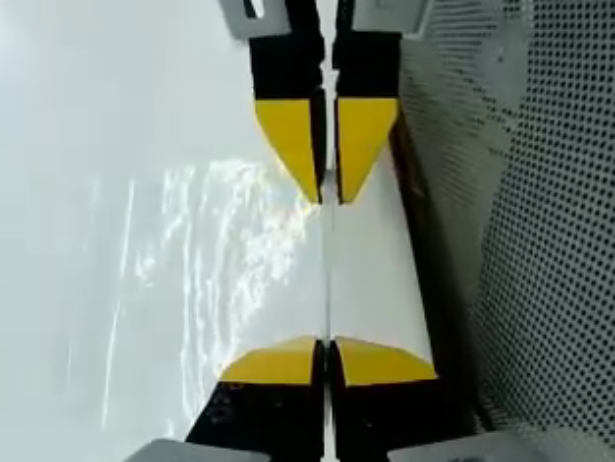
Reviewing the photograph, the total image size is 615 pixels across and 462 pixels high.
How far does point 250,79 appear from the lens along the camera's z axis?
28.5 centimetres

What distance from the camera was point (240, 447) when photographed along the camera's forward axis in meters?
0.069

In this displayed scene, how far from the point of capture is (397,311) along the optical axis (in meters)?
0.197

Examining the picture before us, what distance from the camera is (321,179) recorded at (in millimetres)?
159

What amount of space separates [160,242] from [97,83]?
0.201 m

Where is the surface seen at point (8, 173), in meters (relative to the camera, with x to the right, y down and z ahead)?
(-0.291, -0.039, 0.328)

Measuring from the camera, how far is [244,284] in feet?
0.734

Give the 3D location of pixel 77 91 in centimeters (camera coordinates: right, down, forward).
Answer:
(-22.8, -12.5, 34.7)

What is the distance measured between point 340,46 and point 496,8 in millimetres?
95

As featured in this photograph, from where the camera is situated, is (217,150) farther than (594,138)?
Yes

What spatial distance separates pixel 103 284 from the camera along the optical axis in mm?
247

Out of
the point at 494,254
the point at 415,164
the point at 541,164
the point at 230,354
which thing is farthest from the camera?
the point at 415,164

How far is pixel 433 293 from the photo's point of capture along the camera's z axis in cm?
20.8

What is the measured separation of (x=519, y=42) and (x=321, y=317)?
16.0 centimetres

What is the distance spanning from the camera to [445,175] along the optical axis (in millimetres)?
211

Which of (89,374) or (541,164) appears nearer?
(541,164)

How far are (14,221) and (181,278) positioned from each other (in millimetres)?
193

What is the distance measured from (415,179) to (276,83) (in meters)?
0.122

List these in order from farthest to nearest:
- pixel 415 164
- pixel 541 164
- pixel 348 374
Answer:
pixel 415 164
pixel 541 164
pixel 348 374

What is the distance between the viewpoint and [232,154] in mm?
262

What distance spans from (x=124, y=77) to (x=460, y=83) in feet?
0.945

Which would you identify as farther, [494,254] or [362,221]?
[362,221]

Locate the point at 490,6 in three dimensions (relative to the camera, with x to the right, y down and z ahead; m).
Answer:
(0.088, -0.103, 0.163)
